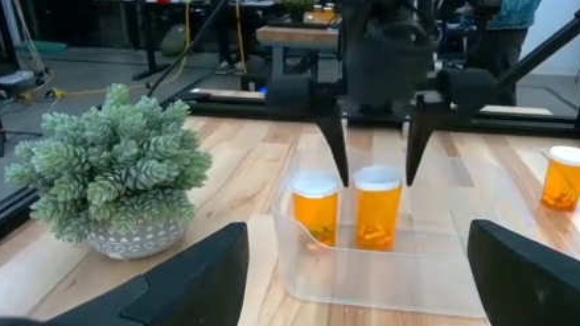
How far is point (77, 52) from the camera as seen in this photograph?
4.862 m

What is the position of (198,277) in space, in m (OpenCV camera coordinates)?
(-0.016, 0.020, 0.077)

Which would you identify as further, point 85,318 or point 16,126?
point 16,126

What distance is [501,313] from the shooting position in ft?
0.282

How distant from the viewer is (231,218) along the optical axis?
18.85 inches

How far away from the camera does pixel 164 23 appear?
422.3cm

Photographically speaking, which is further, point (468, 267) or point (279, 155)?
point (279, 155)

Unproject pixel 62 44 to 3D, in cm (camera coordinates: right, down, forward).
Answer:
(-226.5, -119.1, 446.6)

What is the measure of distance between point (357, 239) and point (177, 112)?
0.213 m

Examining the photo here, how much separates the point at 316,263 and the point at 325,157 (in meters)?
0.304

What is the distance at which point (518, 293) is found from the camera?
79 millimetres

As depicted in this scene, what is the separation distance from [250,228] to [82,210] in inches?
6.41

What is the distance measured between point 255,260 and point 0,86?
4.102 meters

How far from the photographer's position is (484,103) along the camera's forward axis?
1.093ft

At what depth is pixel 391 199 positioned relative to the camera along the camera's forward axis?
39.5 cm

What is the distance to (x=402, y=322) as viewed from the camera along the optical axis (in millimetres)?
331

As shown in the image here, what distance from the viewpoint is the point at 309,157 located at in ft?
2.102

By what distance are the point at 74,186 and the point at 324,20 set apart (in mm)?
2116

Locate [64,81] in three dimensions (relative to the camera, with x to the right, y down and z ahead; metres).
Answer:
(-2.109, -0.768, 4.183)

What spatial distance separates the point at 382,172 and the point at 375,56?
138 mm

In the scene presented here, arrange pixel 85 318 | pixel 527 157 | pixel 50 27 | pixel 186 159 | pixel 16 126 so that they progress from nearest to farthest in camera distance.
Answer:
1. pixel 85 318
2. pixel 186 159
3. pixel 527 157
4. pixel 16 126
5. pixel 50 27

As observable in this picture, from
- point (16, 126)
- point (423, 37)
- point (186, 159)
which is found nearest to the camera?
point (423, 37)

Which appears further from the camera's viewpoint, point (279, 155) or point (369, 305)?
point (279, 155)
